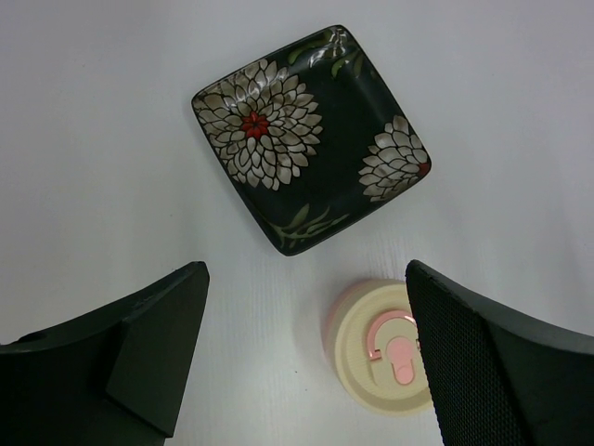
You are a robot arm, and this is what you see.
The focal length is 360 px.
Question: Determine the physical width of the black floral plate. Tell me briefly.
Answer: 19.2 cm or so.

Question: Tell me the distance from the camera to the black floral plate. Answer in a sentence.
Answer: That's 38.5 cm.

